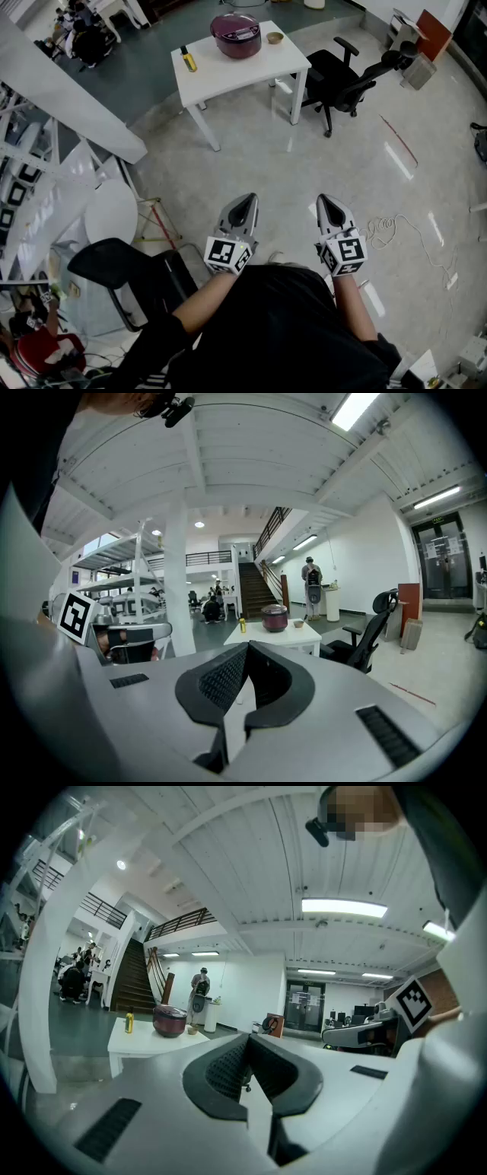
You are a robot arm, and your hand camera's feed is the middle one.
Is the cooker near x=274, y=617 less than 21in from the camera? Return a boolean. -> False
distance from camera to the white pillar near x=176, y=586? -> Roughly 132.0cm.
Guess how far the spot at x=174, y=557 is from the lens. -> Roughly 132.4cm.
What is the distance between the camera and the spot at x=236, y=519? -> Roughly 752.9cm.
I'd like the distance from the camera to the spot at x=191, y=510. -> Roughly 611.3cm.
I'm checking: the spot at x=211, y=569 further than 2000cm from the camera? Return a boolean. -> False
